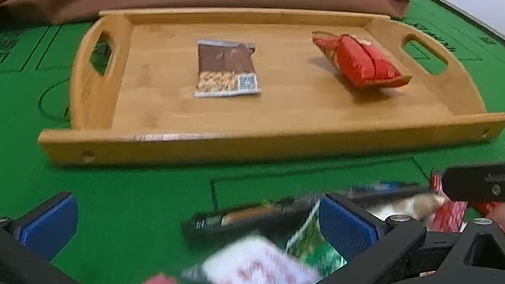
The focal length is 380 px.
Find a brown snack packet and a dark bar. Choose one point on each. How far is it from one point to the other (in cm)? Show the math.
Brown snack packet: at (227, 68), depth ≈ 32.5 cm
Dark bar: at (285, 210), depth ≈ 19.6 cm
Difference across the image ≈ 9.1 cm
Depth difference = 32.5 - 19.6 = 12.9 cm
Distance = sqrt(difference across the image^2 + depth difference^2) = sqrt(9.1^2 + 12.9^2) = 15.8 cm
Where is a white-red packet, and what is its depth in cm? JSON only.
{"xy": [255, 269], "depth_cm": 15.2}
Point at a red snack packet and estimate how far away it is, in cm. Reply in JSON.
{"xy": [359, 62], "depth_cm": 30.7}
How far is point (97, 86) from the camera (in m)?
0.287
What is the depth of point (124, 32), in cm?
40.6
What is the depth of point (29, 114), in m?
0.301
